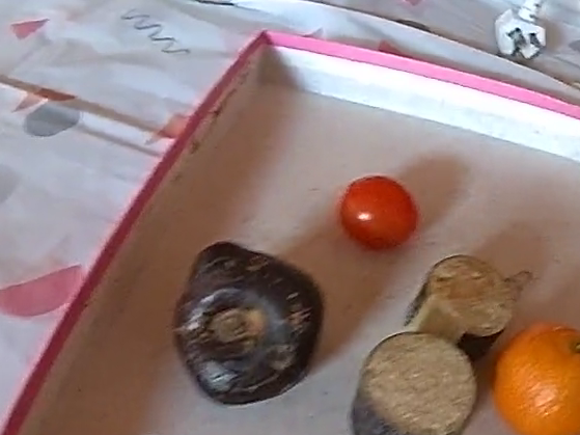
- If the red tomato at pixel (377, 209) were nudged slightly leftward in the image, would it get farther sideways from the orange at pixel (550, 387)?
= yes
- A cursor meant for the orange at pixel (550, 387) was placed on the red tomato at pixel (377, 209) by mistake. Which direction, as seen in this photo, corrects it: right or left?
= right
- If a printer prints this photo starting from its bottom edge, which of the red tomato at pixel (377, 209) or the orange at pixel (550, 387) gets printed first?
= the orange
